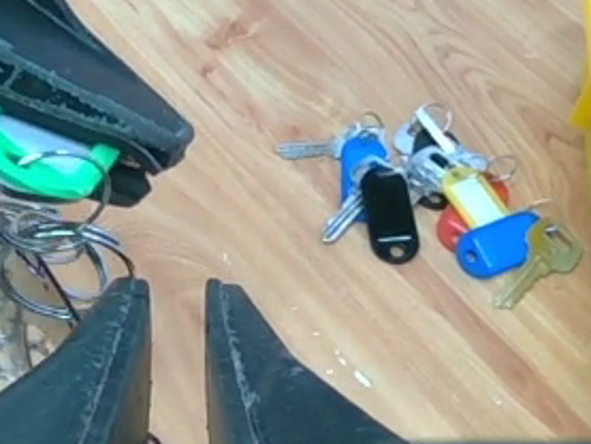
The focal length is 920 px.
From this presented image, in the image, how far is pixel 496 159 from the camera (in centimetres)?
45.5

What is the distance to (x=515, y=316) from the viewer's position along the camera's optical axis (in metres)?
0.405

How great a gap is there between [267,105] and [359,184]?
68 mm

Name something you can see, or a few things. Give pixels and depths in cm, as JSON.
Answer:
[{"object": "tag", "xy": [26, 146], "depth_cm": 12.7}]

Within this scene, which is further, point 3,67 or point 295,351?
point 295,351

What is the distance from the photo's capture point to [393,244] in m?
0.416

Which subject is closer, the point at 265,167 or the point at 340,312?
the point at 340,312

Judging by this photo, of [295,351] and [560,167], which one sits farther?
[560,167]

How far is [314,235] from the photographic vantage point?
420 millimetres

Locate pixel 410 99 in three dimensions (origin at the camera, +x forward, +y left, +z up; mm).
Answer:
(476, -57, 63)

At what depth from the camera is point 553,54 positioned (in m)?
0.507

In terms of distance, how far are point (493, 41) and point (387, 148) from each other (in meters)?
0.103

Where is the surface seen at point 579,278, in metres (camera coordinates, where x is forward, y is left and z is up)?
(0.421, -0.123, -0.024)

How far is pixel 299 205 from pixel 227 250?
4.3 cm

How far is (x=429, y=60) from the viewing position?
49.5 centimetres

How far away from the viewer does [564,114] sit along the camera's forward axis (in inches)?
18.95

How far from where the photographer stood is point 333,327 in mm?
393

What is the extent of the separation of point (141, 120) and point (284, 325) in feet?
0.836
